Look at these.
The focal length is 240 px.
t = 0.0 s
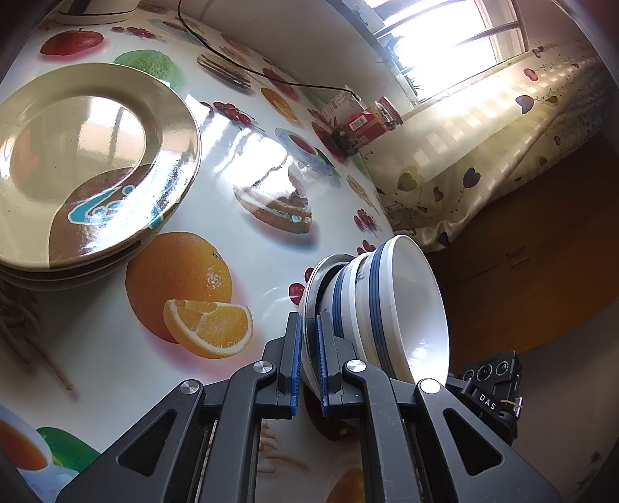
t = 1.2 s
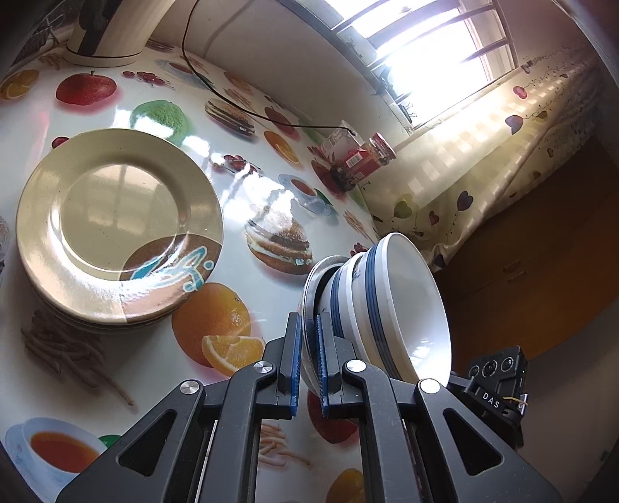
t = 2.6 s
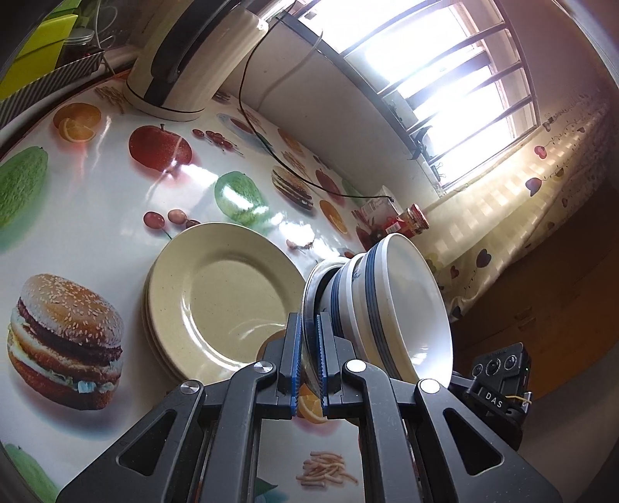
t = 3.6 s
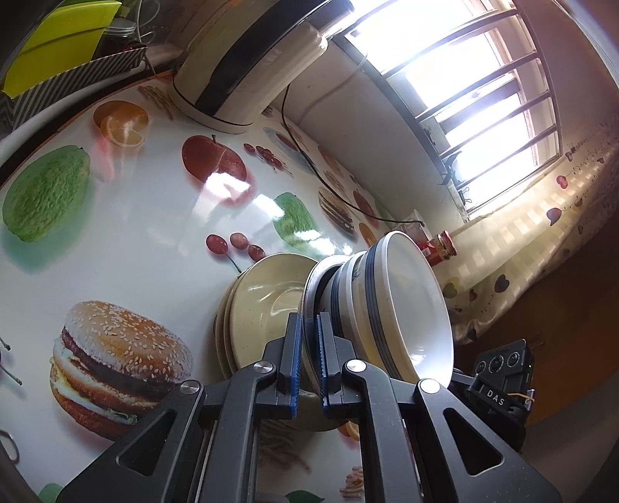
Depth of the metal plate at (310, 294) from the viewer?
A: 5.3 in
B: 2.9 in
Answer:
A: 5.3 in
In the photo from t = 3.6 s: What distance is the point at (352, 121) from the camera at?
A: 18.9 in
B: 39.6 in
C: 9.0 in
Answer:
A: 18.9 in
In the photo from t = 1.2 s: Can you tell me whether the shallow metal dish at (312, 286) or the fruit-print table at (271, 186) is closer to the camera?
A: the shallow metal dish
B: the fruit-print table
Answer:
A: the shallow metal dish
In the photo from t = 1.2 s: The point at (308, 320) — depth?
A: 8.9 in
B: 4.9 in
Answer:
B: 4.9 in
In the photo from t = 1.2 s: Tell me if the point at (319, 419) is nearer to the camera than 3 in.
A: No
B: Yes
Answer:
A: No
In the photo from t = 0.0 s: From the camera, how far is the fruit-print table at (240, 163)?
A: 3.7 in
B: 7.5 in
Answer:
B: 7.5 in
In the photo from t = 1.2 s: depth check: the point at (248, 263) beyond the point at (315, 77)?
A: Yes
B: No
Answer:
B: No
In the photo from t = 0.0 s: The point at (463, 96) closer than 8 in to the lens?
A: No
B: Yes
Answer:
A: No
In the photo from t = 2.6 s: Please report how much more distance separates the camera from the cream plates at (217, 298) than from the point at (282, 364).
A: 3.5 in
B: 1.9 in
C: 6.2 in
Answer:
A: 3.5 in
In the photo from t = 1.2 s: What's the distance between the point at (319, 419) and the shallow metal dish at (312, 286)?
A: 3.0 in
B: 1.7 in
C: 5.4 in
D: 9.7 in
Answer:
C: 5.4 in
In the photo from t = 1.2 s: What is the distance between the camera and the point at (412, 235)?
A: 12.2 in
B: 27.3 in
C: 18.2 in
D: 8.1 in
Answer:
B: 27.3 in
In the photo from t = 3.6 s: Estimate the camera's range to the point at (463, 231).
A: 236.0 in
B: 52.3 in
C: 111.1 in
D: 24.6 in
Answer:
D: 24.6 in
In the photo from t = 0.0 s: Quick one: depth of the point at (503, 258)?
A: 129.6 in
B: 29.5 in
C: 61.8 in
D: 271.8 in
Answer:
B: 29.5 in
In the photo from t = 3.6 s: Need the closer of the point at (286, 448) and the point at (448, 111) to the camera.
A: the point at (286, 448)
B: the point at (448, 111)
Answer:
A: the point at (286, 448)
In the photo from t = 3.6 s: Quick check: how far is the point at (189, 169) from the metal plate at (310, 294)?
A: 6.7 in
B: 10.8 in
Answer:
A: 6.7 in
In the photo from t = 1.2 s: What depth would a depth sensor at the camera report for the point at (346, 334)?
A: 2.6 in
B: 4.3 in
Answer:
B: 4.3 in
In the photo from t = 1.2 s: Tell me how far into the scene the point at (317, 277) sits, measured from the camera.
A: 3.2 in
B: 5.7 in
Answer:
B: 5.7 in
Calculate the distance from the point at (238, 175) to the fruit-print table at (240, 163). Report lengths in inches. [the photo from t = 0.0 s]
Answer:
0.7 in
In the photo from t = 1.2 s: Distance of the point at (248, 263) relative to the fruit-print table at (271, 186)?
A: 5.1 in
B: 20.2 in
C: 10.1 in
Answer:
A: 5.1 in
